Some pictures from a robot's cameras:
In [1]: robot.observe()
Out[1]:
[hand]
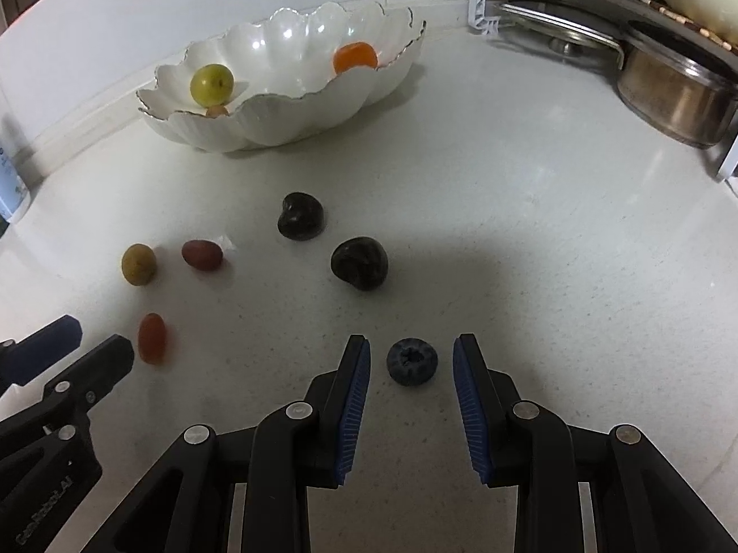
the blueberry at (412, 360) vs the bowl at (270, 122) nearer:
the blueberry
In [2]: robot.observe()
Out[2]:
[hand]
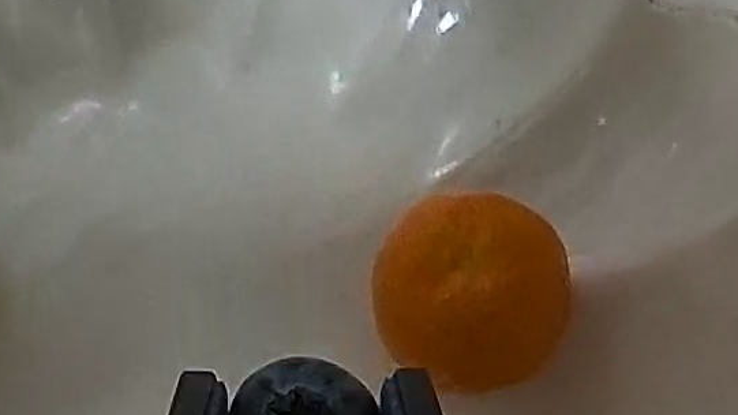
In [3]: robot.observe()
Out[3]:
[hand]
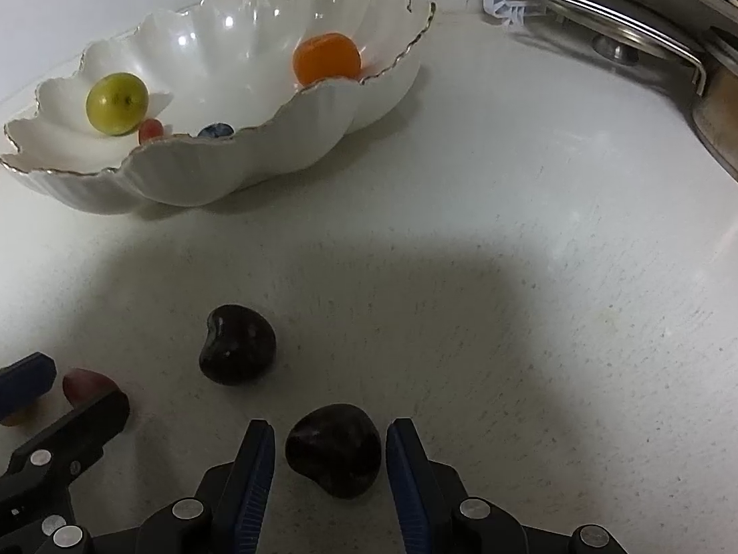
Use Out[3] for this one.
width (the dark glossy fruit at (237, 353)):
0.026 m
